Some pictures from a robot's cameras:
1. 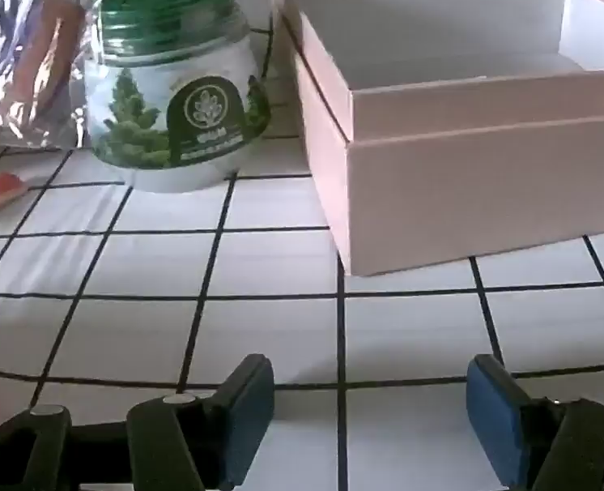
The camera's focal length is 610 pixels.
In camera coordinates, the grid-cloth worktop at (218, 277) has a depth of 0.223 m.
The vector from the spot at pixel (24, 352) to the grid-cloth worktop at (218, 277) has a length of 0.078 m.
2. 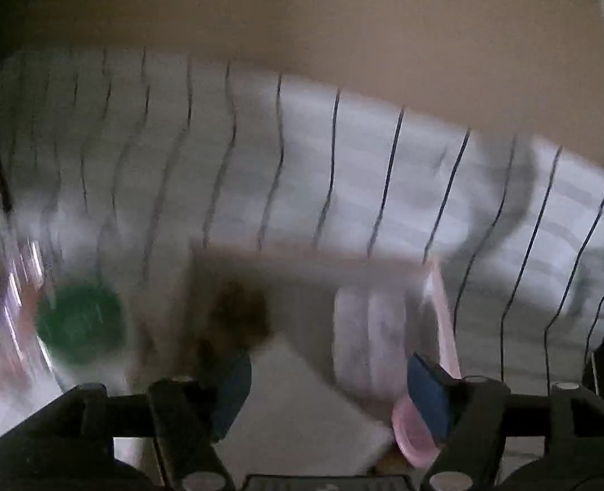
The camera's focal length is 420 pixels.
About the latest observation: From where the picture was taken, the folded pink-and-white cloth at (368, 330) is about 0.300 m away.
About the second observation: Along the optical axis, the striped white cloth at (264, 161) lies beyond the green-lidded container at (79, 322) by 0.083 m.
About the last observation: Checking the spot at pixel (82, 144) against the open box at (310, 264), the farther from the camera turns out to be the spot at pixel (82, 144).
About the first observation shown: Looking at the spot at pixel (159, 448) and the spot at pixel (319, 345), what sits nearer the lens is the spot at pixel (159, 448).
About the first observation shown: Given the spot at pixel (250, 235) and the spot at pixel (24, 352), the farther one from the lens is the spot at pixel (250, 235).
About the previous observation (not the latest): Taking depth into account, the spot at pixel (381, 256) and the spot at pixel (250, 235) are 0.059 m apart.
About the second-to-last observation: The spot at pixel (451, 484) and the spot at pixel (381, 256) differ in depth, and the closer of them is the spot at pixel (451, 484).
